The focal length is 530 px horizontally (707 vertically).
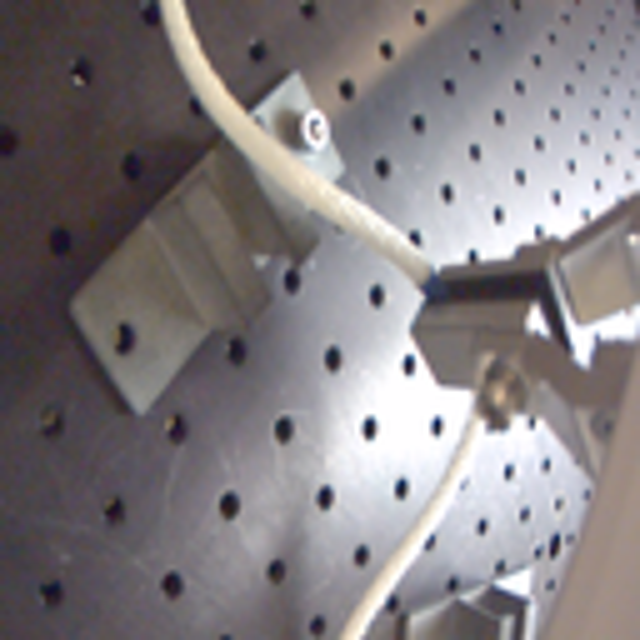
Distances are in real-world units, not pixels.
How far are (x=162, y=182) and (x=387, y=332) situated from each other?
3.63 inches

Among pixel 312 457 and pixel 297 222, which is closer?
pixel 297 222

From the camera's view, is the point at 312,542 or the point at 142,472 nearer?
the point at 142,472

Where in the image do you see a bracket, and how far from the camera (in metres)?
[177,277], 0.145 metres

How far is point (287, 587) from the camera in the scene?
171mm

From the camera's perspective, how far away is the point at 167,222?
0.131m

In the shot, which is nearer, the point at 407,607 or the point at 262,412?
the point at 262,412

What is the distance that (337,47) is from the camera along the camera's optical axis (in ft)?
0.594

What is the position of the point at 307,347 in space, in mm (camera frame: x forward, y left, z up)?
(175, 6, -6)

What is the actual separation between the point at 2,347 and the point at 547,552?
278 millimetres

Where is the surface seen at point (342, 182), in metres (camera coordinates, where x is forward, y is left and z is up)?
(0.183, -0.006, 0.038)

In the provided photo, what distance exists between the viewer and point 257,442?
164mm

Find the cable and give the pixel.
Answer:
(302, 177)

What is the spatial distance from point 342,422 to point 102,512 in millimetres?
85

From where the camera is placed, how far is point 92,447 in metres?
0.134

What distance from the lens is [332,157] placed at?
0.177m

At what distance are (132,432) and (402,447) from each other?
10.4 centimetres

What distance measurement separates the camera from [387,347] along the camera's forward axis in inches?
7.69

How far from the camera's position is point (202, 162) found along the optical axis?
148 mm
